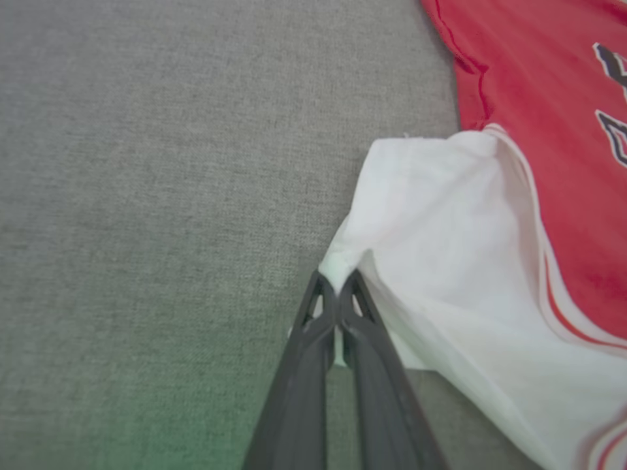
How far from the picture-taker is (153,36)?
0.151 metres

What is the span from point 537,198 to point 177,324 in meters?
0.150

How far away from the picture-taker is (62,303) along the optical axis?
4.12 inches

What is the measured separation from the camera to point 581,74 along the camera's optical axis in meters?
0.173

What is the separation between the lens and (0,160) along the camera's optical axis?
0.117 metres

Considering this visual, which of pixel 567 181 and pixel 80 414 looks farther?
pixel 567 181

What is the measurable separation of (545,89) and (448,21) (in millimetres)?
66

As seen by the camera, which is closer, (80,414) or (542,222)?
(80,414)

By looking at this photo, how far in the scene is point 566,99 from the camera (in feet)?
0.519

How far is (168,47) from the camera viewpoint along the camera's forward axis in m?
0.148

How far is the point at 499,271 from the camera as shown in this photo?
120 mm

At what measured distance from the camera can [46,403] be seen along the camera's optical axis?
0.313ft

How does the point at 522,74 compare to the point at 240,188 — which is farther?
the point at 522,74

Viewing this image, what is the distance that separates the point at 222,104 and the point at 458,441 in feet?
0.499

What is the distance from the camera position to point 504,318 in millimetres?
112

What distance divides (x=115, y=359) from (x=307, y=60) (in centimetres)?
14.4

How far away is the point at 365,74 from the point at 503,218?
93 millimetres

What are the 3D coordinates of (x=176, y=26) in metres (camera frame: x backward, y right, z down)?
(-0.156, -0.067, -0.102)

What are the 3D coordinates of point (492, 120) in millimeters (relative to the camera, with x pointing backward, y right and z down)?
(-143, 85, -55)

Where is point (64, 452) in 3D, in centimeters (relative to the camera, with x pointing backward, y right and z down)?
(-9.1, -6.9, 6.0)

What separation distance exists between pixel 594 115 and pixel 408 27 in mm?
116
